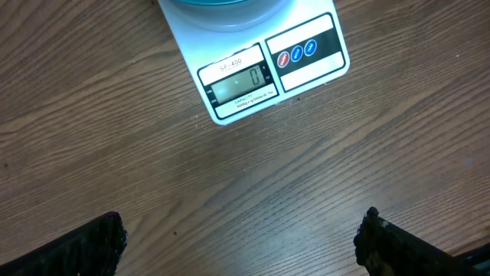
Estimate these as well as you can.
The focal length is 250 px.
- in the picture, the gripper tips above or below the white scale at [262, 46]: Below.
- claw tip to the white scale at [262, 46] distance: 0.192 m.
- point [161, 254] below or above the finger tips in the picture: Below.
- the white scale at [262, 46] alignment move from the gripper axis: 0.017 m right and 0.046 m up.
